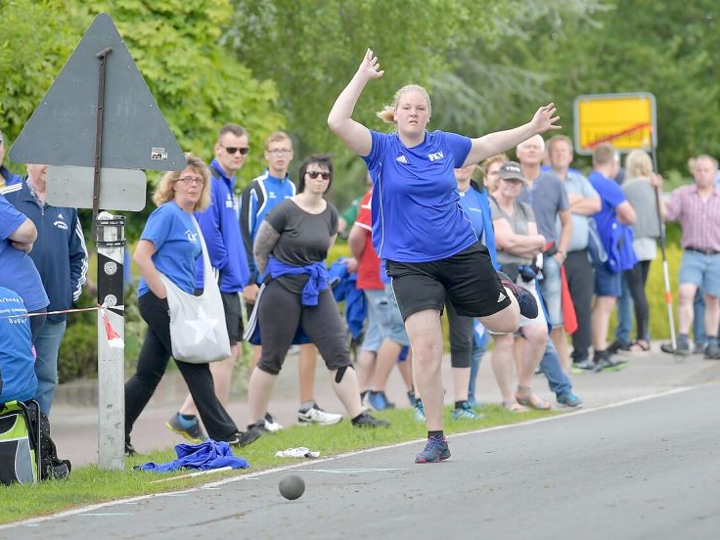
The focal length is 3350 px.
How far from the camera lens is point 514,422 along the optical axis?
24504mm

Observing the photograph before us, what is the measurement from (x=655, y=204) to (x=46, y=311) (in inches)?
628

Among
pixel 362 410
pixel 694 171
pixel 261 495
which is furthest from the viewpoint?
pixel 694 171

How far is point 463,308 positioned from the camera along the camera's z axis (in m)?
19.2

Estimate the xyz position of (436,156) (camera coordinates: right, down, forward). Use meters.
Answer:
(0.43, -0.64, 18.73)

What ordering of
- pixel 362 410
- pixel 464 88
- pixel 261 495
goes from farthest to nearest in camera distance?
pixel 464 88
pixel 362 410
pixel 261 495

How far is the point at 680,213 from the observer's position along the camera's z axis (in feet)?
114

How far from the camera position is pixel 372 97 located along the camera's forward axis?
39188mm

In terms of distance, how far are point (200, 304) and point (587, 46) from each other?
1500 inches

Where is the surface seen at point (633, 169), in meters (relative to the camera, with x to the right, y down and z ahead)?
(2.93, -1.07, 35.84)

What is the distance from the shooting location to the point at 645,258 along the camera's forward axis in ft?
116

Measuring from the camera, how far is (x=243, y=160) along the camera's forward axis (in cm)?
2457

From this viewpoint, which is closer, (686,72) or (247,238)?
(247,238)

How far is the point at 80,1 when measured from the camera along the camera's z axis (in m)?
29.7

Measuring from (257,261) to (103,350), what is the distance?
521 cm

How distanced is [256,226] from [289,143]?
26.9 inches

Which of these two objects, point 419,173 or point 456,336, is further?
point 456,336

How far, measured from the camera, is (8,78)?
23780 mm

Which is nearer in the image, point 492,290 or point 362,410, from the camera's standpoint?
point 492,290

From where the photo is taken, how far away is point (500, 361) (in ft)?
85.0

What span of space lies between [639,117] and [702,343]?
459 inches

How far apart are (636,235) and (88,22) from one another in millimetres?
8621

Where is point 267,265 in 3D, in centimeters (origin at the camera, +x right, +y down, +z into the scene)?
(-65, -3, 2370)
